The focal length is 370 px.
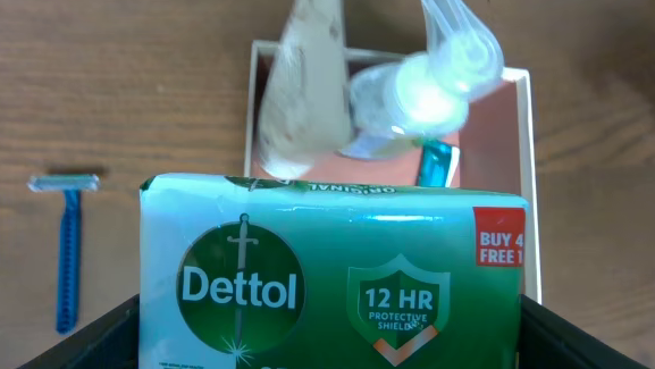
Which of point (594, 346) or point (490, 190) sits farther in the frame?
point (490, 190)

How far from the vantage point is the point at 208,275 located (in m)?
0.08

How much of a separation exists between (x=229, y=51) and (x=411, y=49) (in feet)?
0.54

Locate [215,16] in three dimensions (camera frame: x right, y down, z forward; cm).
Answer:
(-9.7, -14.4, 31.1)

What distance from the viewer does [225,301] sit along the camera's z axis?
76 millimetres

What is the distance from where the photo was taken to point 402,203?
79mm

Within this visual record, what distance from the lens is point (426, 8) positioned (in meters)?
0.16

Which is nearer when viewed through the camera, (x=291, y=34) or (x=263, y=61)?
(x=291, y=34)

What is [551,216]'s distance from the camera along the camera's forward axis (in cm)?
35.6

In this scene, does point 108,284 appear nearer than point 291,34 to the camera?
No

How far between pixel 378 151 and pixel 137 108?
194mm

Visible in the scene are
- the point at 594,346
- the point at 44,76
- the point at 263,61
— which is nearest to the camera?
the point at 594,346

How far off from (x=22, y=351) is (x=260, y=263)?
293 millimetres

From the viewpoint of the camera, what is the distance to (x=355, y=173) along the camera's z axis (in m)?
0.32

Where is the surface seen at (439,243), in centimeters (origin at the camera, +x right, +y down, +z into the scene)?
(2.3, 1.2, 7.8)

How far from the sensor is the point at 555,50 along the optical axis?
377 millimetres

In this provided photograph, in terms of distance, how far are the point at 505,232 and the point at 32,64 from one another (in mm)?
350

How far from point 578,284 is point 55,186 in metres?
0.46

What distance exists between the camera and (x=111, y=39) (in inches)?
11.49

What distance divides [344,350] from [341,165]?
247mm

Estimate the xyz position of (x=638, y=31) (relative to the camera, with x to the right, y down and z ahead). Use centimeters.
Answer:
(33.4, -16.5, 40.1)

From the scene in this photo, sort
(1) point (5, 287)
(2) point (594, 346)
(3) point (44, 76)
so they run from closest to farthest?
1. (2) point (594, 346)
2. (1) point (5, 287)
3. (3) point (44, 76)

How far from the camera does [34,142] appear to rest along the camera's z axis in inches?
10.73
